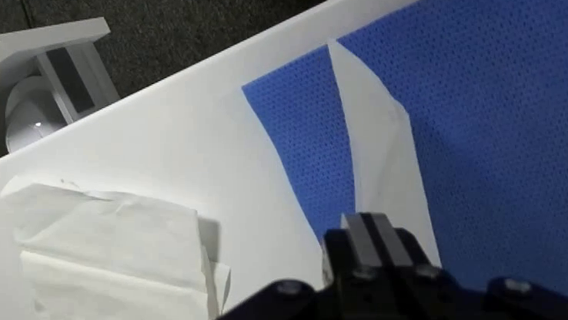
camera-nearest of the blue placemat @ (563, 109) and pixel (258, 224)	the blue placemat @ (563, 109)
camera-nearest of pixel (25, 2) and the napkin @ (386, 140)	the napkin @ (386, 140)
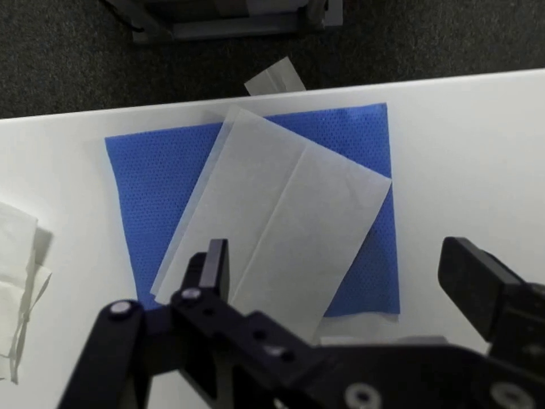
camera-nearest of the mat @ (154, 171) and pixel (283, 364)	pixel (283, 364)
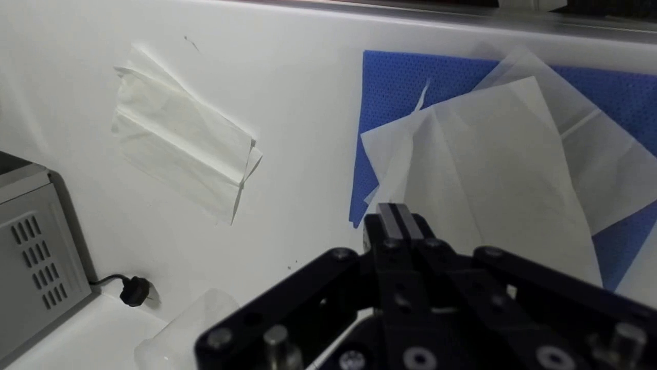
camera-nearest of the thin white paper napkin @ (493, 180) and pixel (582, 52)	pixel (582, 52)
